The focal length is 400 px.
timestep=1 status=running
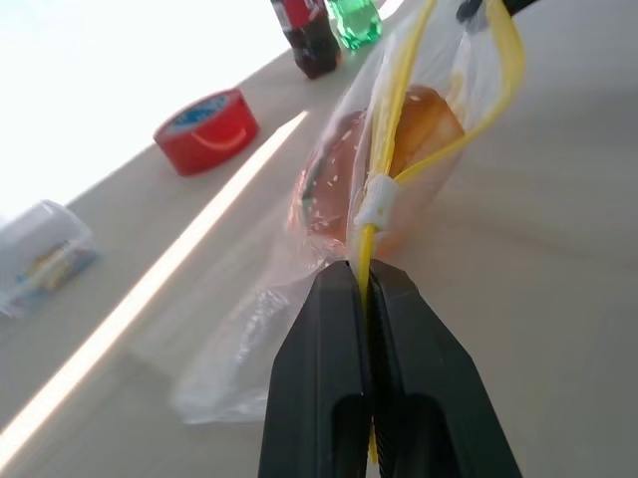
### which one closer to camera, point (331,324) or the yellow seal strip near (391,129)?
point (331,324)

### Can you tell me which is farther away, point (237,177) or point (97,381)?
point (237,177)

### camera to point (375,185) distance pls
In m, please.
0.092 metres

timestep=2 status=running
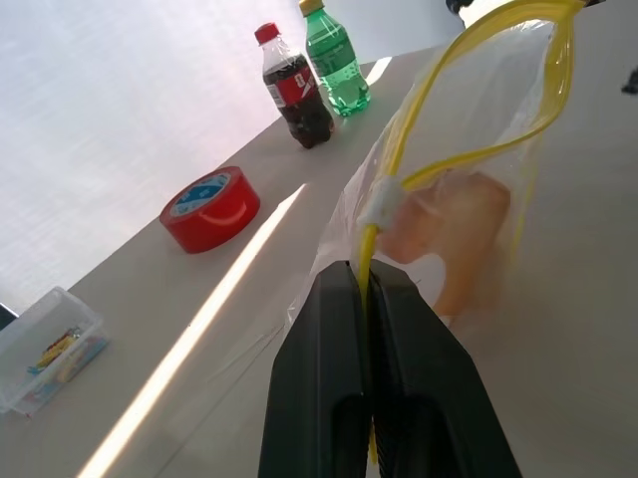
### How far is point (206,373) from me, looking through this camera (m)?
0.283 metres

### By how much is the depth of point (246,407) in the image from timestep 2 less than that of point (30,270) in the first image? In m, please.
0.165 metres

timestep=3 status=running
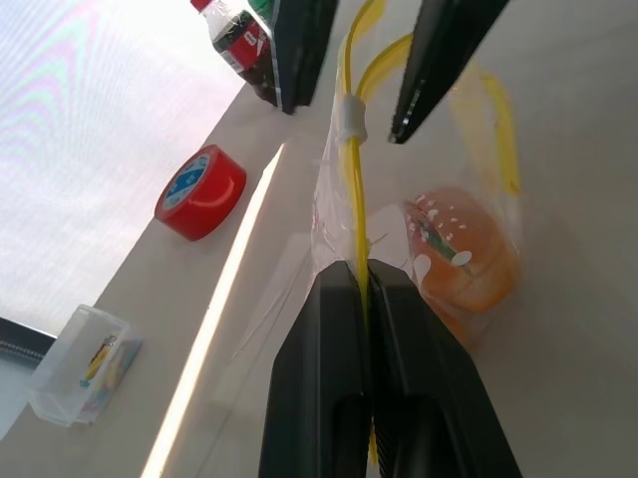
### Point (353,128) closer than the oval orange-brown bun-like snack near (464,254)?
yes

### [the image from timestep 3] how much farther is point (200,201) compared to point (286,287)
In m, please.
0.146 metres

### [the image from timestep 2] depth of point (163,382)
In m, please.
0.298 metres

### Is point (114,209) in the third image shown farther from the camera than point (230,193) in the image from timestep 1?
yes

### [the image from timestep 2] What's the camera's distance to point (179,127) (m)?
0.834 metres

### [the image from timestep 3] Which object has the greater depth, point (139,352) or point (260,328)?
point (139,352)

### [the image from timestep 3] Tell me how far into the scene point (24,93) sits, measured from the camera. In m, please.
0.685 metres

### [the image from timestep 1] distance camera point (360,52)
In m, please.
0.541 metres

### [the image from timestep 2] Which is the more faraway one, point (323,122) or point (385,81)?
point (385,81)

